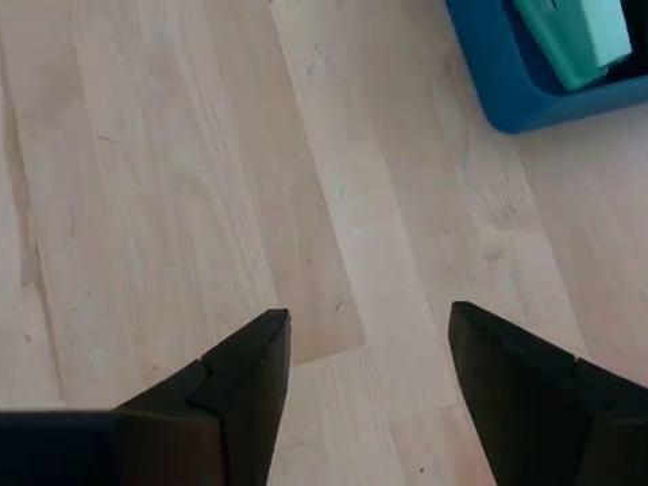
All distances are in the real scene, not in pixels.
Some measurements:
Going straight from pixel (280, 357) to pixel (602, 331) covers 28.1 cm.
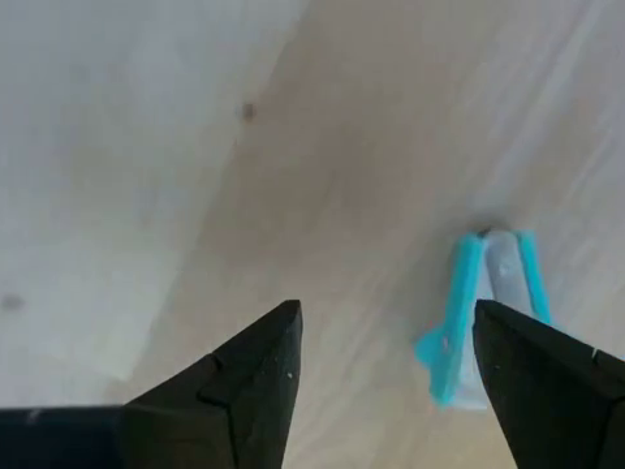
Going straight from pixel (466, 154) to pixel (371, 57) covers 3.9 cm.
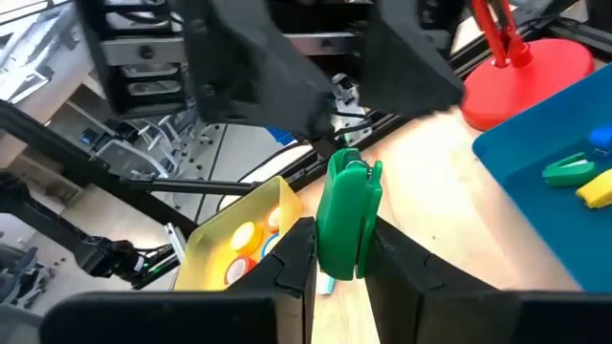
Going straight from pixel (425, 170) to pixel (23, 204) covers 80.4 cm.
